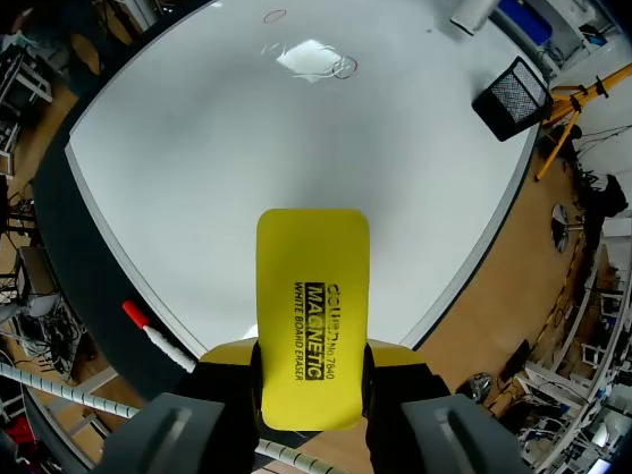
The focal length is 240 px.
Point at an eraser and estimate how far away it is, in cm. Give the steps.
Location: (313, 313)
Endpoints: (256, 320), (368, 320)
Size in the image = 368 - 256 = 112 px
Real size ~ 4.6 cm
Depth = focal length * real size / size in the image = 240 * 4.6 / 112 = 9.9 cm
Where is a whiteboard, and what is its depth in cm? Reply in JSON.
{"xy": [285, 153], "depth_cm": 22.9}
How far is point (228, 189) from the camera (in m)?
0.225
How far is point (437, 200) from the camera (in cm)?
23.4
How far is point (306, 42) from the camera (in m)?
0.237
